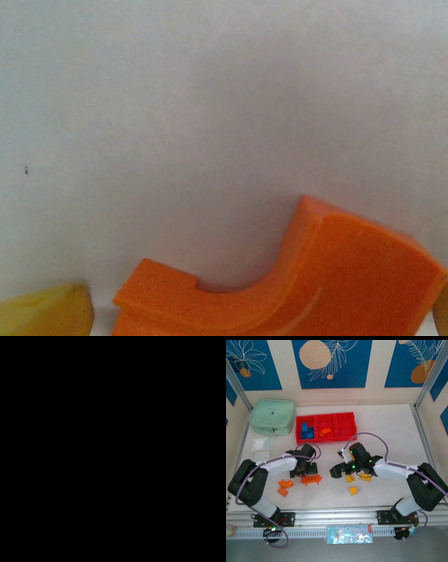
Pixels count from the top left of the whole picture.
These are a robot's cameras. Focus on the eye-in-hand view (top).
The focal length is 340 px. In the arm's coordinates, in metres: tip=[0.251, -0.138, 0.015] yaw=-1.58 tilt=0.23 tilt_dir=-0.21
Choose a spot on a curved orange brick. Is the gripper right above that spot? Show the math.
Curved orange brick: at (273, 304)
Spot straight below the gripper: (262, 299)
Offset right in the picture ~ 0.002 m
Offset up in the picture ~ 0.009 m
Picture right, in the arm's axes = (cos(yaw), sin(yaw)) = (cos(-1.58), sin(-1.58)) = (-0.009, -1.000)
Picture up, in the arm's axes = (-sin(yaw), cos(yaw)) = (1.000, -0.009)
Move = offset right * picture right + offset up * picture up = 0.002 * (-0.009, -1.000) + 0.009 * (1.000, -0.009) = (0.009, -0.002) m
Target = tip + move = (0.251, -0.138) + (0.009, -0.002) = (0.260, -0.140) m
Distance to move = sqrt(0.009**2 + (-0.002)**2) = 0.009 m
Lined up (within 0.02 m)? 0.009 < 0.02, so yes
